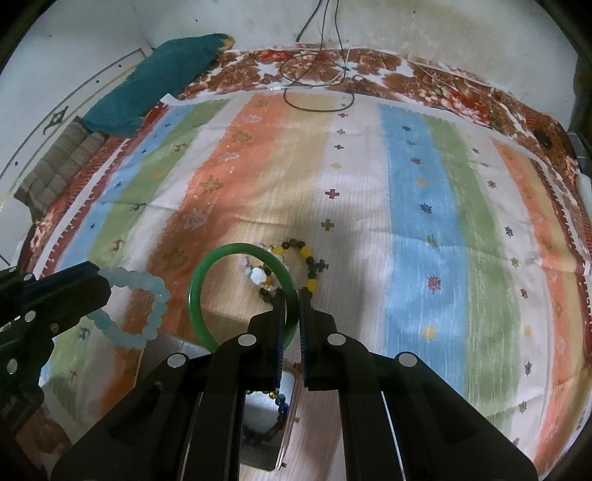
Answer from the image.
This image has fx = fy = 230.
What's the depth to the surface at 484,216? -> Roughly 0.277 meters.
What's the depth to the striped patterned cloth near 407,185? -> Roughly 0.313 meters.
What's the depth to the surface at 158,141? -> Roughly 0.446 meters.
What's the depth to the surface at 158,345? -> Roughly 0.163 meters.
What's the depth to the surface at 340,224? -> Roughly 0.284 meters.
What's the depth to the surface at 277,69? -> Roughly 0.572 meters.
